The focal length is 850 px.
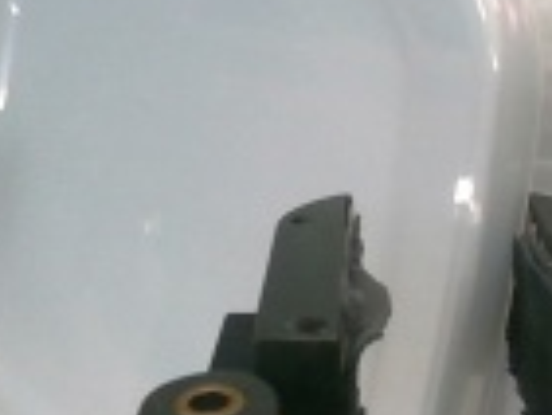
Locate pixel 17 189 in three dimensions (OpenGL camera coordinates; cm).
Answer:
(-5.6, 0.4, -19.5)

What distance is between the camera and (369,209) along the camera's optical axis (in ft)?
0.38

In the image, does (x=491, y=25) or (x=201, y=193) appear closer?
(x=491, y=25)

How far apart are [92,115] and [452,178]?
9.9cm

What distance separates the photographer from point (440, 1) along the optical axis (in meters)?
0.10

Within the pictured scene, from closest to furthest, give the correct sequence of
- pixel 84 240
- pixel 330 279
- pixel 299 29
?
pixel 330 279 < pixel 299 29 < pixel 84 240

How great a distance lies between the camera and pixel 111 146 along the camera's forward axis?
0.18m

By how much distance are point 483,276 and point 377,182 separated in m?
0.02

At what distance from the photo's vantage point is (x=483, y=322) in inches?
4.00

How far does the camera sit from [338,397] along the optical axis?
0.240 ft

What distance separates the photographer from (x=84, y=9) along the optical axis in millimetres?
176

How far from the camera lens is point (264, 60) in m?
0.14

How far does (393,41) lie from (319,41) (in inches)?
0.74

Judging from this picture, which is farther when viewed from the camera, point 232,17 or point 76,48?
point 76,48

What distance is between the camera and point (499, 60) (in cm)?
9.7

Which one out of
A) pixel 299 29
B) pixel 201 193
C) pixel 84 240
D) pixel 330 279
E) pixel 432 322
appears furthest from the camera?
pixel 84 240

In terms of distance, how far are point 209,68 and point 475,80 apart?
0.07 m

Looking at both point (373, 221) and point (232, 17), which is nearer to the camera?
point (373, 221)

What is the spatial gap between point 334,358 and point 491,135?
0.04m

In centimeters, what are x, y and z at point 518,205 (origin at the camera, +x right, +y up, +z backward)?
(2.9, 0.0, -10.0)

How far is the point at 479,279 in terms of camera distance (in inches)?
3.92

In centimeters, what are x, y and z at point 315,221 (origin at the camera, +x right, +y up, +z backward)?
(0.5, -0.2, -9.7)

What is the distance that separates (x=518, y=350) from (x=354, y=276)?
0.02 metres
